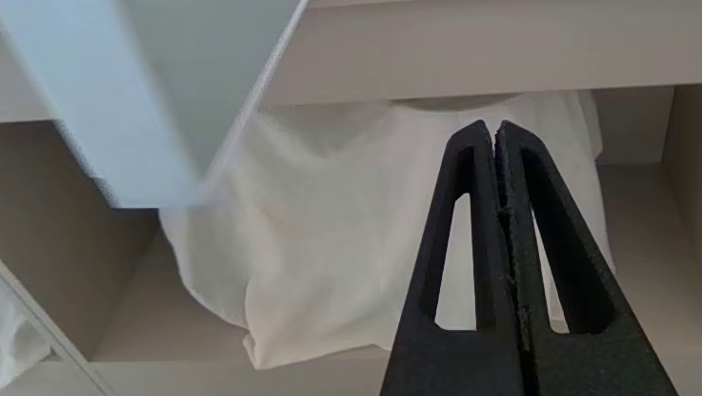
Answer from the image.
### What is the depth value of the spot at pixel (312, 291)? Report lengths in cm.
Around 78.8 cm.

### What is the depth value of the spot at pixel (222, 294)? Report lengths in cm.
Around 84.1 cm.

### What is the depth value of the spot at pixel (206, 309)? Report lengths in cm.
Around 90.1 cm.

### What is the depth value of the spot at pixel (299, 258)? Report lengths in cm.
Around 77.2 cm.

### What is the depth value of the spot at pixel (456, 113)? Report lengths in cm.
Around 62.0 cm.

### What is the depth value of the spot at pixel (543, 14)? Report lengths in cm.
Around 43.0 cm.

